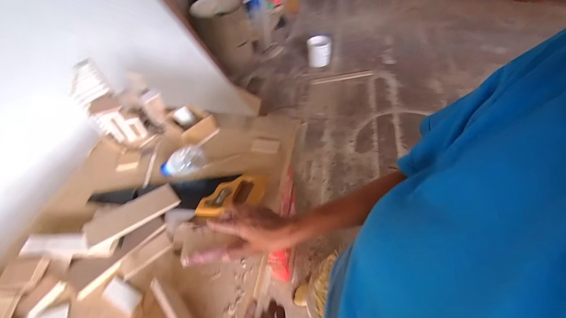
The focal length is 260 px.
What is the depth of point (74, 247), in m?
0.491
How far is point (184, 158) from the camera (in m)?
0.591
